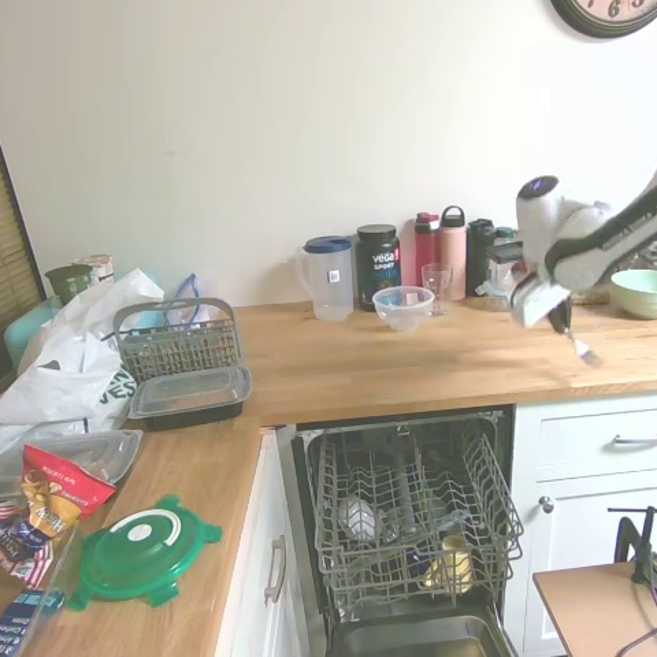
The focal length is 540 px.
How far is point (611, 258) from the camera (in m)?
0.786
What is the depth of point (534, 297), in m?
0.997
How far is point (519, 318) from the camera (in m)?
1.024
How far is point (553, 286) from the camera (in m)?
1.019
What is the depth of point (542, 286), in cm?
99.6
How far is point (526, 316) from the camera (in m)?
1.010
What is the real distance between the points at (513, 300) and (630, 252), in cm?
25.6
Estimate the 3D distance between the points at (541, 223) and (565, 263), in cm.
10.9
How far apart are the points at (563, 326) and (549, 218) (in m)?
0.294
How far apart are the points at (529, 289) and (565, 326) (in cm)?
17.7
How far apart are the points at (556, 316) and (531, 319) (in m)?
0.086
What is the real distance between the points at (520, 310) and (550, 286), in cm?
7.4
